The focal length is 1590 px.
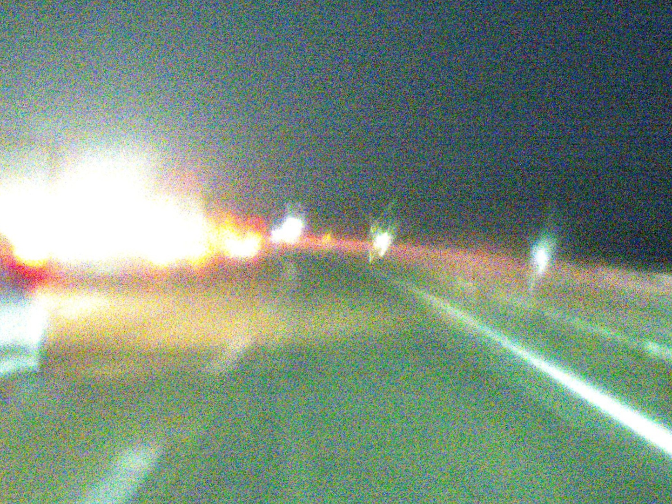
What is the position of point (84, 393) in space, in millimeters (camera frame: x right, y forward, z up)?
(-2367, 15022, -1321)

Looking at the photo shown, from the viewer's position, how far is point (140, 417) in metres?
13.0

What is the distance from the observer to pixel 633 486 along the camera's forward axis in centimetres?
954

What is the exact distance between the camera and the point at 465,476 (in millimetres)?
9978

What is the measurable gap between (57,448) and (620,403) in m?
5.37

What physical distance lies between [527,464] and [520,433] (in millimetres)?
1684

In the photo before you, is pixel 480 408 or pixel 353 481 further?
pixel 480 408

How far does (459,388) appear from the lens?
1534 centimetres

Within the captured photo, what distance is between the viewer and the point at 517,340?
2237 cm

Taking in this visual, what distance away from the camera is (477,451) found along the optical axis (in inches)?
436

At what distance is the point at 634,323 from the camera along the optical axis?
754 inches

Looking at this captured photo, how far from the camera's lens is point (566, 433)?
11.9 meters

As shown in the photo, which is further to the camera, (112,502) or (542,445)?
(542,445)

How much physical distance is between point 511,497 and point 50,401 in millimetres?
5910

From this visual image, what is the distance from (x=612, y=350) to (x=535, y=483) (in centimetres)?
863

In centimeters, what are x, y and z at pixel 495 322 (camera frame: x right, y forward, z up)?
(260, 2591, -114)

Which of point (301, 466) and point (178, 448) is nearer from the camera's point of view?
point (301, 466)

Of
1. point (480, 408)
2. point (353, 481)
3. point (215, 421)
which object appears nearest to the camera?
point (353, 481)

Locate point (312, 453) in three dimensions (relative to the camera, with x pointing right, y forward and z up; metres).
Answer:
(-0.16, 10.88, -1.36)

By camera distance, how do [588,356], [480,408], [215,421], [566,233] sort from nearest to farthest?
[215,421] → [480,408] → [588,356] → [566,233]

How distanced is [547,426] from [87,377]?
18.3ft

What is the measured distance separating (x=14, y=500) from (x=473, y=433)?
4.10 metres

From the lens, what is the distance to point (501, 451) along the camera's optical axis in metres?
11.1
